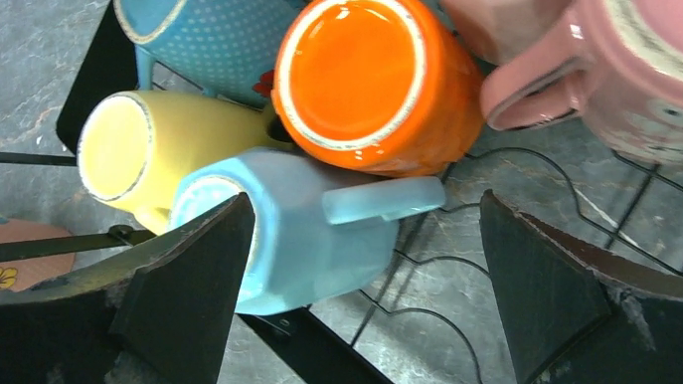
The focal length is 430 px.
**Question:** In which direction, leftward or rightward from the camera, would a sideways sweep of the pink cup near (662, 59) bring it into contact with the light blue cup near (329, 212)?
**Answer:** Leftward.

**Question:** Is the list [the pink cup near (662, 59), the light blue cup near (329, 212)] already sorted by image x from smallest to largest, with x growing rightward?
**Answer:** No.

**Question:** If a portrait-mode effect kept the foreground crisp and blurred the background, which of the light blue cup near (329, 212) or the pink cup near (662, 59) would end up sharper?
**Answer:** The pink cup.

